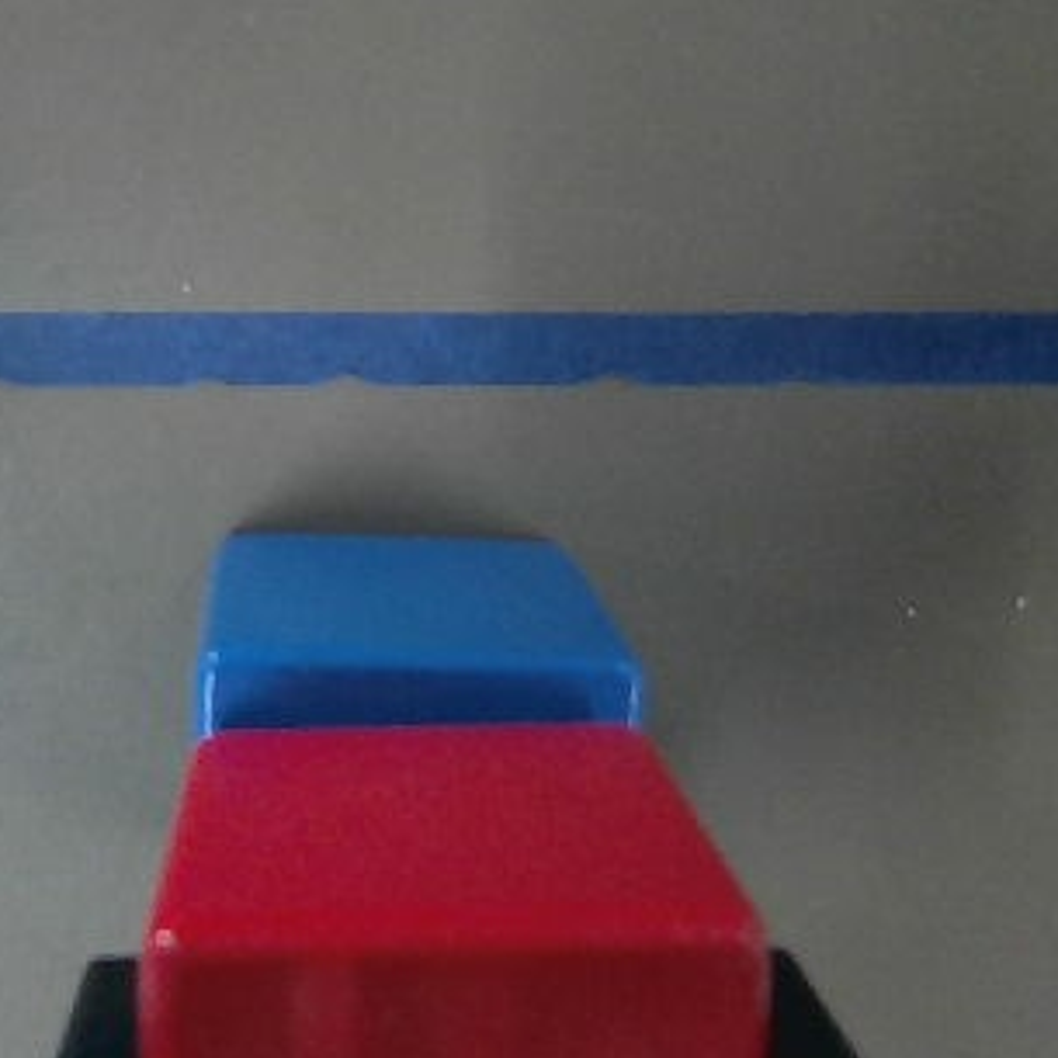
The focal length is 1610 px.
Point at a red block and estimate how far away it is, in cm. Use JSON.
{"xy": [459, 976], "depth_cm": 13.3}
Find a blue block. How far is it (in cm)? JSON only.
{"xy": [334, 629], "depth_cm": 18.5}
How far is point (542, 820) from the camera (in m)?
0.152
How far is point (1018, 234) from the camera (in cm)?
21.4
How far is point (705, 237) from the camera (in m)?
0.214
